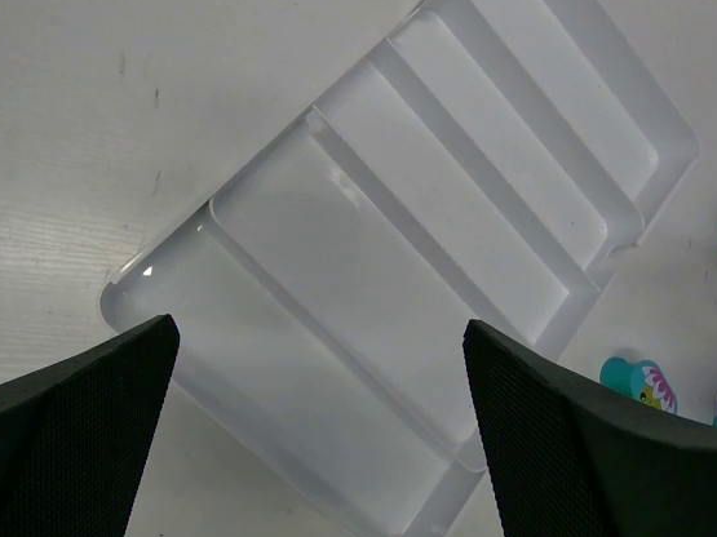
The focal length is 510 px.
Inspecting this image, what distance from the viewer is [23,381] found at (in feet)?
0.30

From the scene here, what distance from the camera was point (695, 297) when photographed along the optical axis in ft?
1.68

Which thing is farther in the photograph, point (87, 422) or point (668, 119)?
point (668, 119)

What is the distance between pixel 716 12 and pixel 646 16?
4.42 inches

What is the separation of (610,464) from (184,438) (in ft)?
0.96

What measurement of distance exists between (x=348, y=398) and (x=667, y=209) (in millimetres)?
377

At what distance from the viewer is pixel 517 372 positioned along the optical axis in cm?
10.9

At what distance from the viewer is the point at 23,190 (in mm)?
293

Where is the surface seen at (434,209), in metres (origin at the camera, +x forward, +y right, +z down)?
(0.399, 0.059, -0.046)

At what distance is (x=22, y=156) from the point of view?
29.4 centimetres

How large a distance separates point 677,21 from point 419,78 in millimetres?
347

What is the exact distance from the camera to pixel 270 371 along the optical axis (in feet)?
1.11

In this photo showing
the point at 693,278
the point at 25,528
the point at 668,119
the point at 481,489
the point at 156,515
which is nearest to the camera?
the point at 25,528

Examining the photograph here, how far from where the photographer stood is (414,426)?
37.4cm

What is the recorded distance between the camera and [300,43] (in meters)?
0.37

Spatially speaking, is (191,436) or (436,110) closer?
(191,436)

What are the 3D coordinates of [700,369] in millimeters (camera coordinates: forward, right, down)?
(504, 335, 99)

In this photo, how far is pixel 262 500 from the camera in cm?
33.1

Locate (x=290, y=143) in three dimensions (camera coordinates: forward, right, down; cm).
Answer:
(35.6, -4.9, -8.8)

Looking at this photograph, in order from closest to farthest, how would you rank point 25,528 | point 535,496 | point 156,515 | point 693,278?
1. point 25,528
2. point 535,496
3. point 156,515
4. point 693,278

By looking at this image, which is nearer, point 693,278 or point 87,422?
point 87,422

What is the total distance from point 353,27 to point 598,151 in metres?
0.26

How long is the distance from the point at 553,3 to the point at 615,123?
126 millimetres
